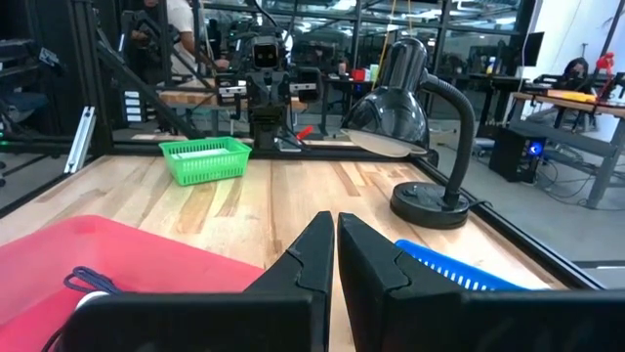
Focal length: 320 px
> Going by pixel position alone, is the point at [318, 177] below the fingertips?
no
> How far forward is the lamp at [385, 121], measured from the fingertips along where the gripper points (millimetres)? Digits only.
331
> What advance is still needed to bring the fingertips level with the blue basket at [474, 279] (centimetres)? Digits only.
15.4
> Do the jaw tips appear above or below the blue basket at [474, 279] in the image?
above
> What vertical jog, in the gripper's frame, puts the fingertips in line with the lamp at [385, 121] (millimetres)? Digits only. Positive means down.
30
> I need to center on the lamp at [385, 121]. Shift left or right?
right
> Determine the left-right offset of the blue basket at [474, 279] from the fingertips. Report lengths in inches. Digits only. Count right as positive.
5.8
